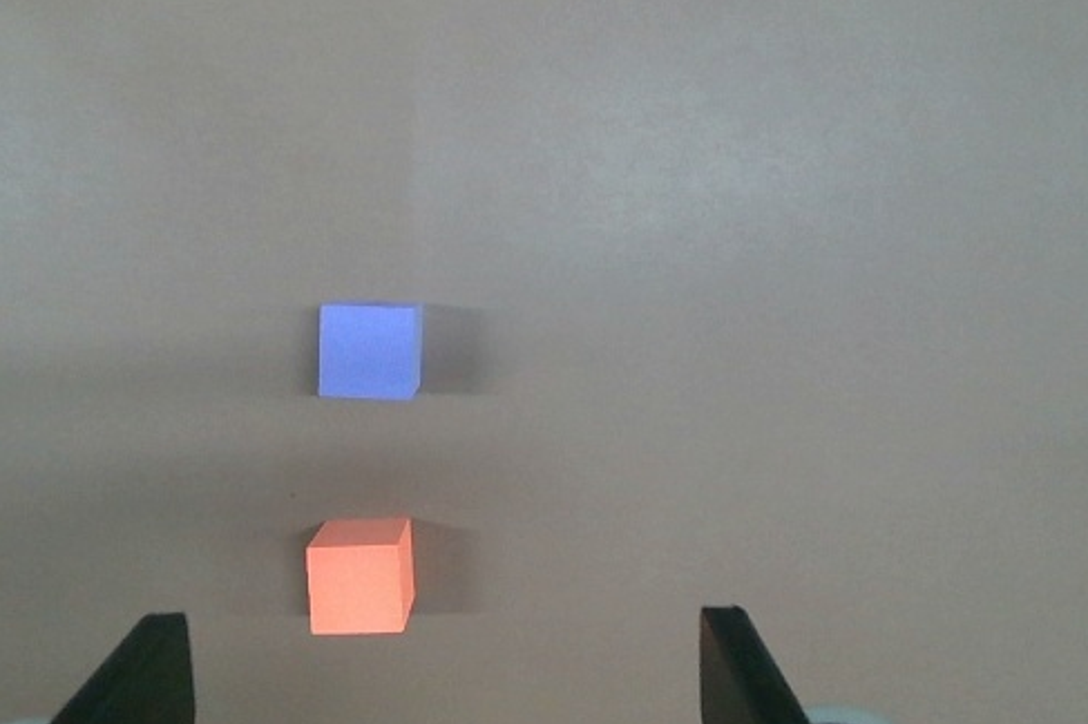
Input: Give me the depth of the small matte sky-blue cube.
Output: Approximately 55.4 cm
Input: What's the minimum gripper opening that fits around the small matte sky-blue cube?
Output: Approximately 6.5 cm
Input: Grasp planning: width of the orange block?
Output: Approximately 6.8 cm
Input: Distance, the orange block at (356, 557) to the small matte sky-blue cube at (371, 340)?
Output: Approximately 14.6 cm
